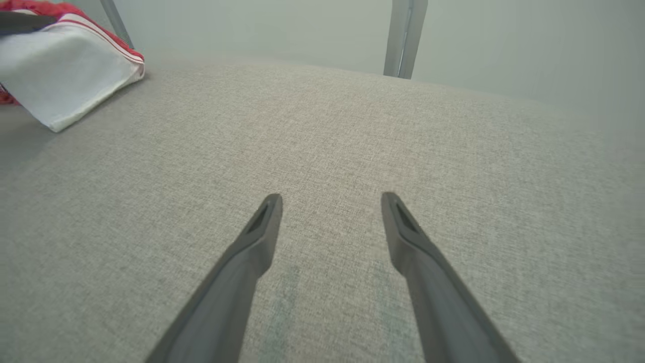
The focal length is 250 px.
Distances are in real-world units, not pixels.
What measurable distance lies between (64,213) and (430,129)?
0.306 meters

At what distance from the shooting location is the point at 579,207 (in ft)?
0.515

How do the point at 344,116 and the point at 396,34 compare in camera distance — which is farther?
the point at 396,34

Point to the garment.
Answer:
(65,65)

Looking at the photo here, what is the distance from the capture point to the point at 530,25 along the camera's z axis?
438mm

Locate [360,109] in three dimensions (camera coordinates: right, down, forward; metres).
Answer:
(0.040, -0.074, 0.253)

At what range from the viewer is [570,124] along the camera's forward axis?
225mm

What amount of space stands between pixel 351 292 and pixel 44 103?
0.378 metres

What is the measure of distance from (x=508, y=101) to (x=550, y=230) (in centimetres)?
16.9

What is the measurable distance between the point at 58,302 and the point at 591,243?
317 mm

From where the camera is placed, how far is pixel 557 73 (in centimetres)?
46.9

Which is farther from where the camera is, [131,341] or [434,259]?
[131,341]

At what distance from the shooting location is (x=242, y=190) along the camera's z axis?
186 mm

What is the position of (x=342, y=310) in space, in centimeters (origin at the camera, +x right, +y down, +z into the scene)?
(1.1, 6.6, 12.6)

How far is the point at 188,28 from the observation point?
2.317 feet

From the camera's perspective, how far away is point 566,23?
0.414 metres

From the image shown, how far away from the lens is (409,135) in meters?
0.217

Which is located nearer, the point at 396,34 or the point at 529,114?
the point at 529,114
